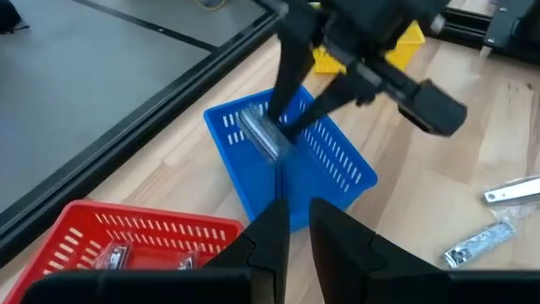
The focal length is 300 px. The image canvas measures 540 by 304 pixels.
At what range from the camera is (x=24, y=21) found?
243.1 cm

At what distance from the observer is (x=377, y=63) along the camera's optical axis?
196mm

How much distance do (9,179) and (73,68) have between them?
2.920 feet

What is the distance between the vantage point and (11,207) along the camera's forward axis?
1.31m

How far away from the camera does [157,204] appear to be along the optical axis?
0.31 m

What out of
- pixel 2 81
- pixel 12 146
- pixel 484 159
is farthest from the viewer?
pixel 2 81

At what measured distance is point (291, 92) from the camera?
0.710 feet

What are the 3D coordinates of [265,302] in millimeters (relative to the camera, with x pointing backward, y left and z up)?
(-50, 1, -25)

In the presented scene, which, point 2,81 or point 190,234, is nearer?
point 190,234

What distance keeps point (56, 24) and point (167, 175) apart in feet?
9.09

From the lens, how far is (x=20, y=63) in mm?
2048

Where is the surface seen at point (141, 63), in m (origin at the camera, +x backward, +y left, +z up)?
(-1.993, 0.841, 0.577)

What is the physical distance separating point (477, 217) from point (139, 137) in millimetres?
371

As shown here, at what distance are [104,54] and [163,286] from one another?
2436 mm

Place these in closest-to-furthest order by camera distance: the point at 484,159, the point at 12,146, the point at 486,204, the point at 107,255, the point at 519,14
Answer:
the point at 107,255 → the point at 486,204 → the point at 484,159 → the point at 519,14 → the point at 12,146

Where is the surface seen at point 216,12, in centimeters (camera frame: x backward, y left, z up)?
(-242.5, 42.7, 110.7)

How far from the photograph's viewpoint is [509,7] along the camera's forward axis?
0.49 metres

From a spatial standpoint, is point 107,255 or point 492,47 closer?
point 107,255

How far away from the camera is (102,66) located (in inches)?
78.46

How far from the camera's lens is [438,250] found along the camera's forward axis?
0.27m

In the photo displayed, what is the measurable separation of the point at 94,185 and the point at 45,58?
2.32 metres

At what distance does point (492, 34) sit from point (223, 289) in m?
0.56
